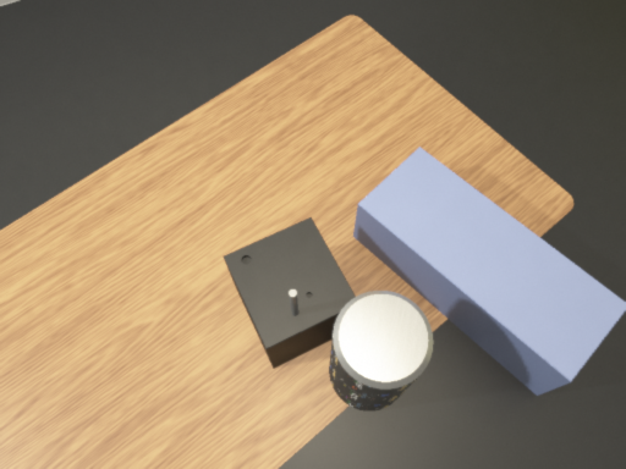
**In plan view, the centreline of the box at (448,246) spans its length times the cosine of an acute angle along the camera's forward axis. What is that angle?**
45°.

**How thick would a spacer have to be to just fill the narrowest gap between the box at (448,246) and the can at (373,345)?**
5.2 cm.

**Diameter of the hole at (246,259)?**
0.8 cm.

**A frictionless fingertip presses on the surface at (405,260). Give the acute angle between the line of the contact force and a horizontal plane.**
0°.

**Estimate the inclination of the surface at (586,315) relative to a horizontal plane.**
0°.

